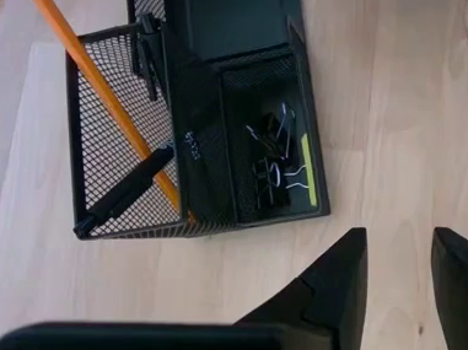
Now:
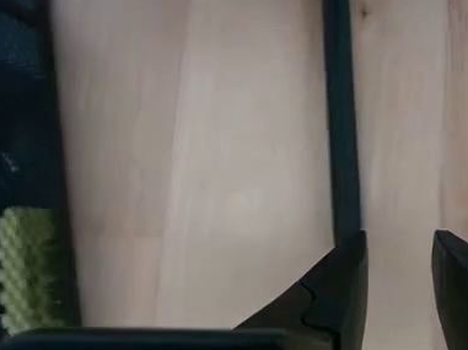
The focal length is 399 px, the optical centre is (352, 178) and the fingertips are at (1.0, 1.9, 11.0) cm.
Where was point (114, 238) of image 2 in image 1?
[341, 150]
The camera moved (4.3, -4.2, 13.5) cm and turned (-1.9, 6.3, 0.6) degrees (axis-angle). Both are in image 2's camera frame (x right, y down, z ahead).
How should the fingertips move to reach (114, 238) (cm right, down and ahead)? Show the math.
In image 1: (341, 150)
Lens distortion: small
With the camera's turn undone = (341, 150) rotated by (1.9, -6.3, -0.6) degrees = (296, 137)
Parallax in x = 296 - 114 = 182 px
Pixels from centre = 296 - 352 = -56 px
Depth = (focal length × move right - pixels from centre × move ahead) / parallax = (399 × 4.3 - (-56) × 13.5) / 182 = (1715.7 - (-756)) / 182 = 2471.7 / 182 = 13.6 cm
Right of the camera = (x - centre x) × depth / focal length = (114 - 352) × 13.6 / 399 = -8.1 cm
Down from the camera = (y - centre y) × depth / focal length = (238 - 178) × 13.6 / 399 = 2.0 cm
Offset = (right, down, depth) - fingertips = (-8.1, 2.0, 13.6) - (1.0, 1.9, 11.0) = (-9.1, 0.1, 2.6) cm
Would the fingertips close on that exact spot? no
